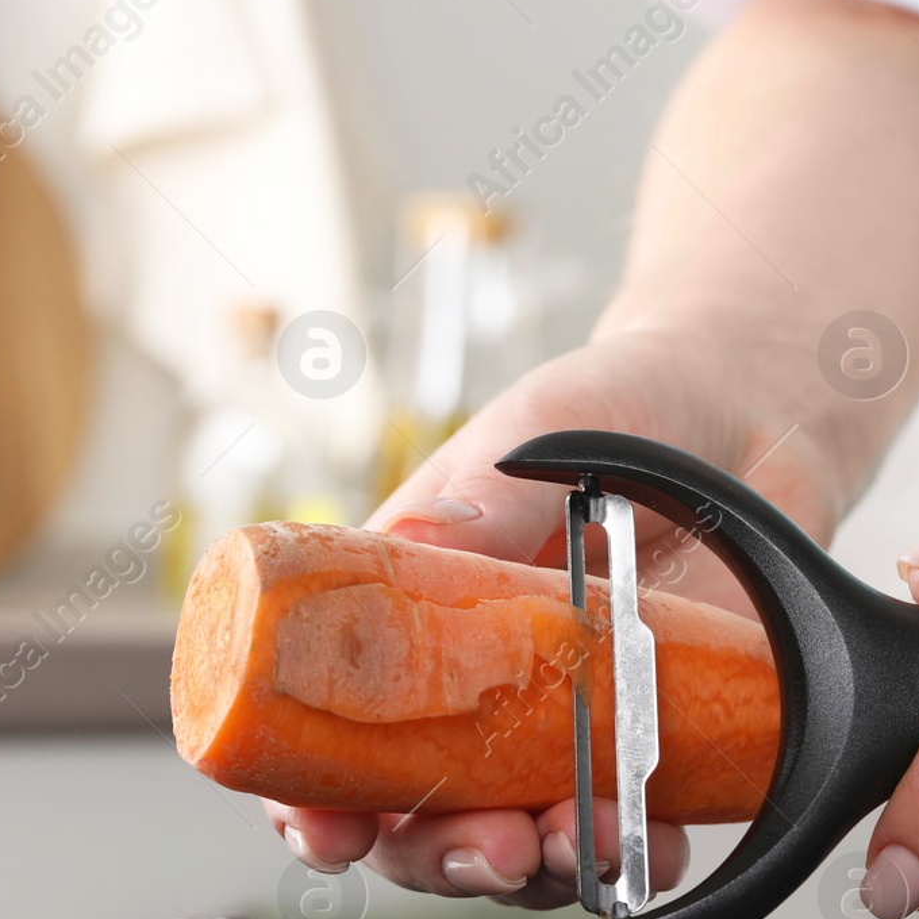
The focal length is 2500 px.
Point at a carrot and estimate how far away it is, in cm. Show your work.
Position in the image: (449, 683)
Opposite edges: (177, 648), (777, 721)
Apparent span = √((777 − 177)² + (721 − 648)²) = 604 px
Physical span ≈ 10.8 cm
Distance from the camera = focal length × physical span ÷ apparent span = 2500 × 10.8 ÷ 604 = 44.7 cm
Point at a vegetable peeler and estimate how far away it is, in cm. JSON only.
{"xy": [816, 665], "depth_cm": 43.2}
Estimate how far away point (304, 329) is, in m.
1.218
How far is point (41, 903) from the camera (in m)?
0.971
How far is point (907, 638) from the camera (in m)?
0.435
